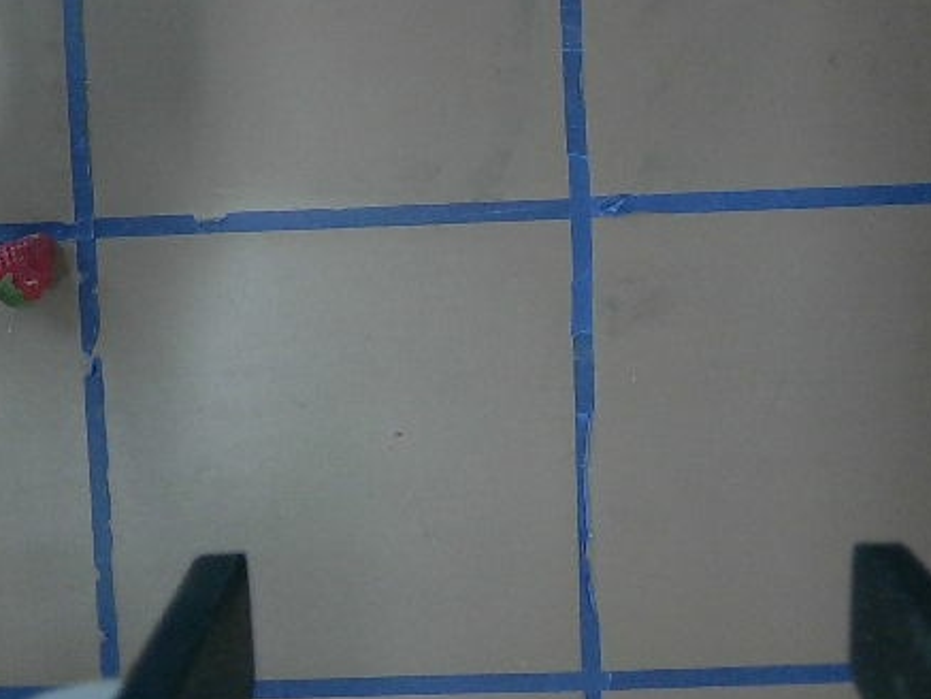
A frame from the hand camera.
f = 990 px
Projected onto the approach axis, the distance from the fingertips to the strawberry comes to 300 millimetres.
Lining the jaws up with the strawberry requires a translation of 224 millimetres to the left and 3 millimetres up.
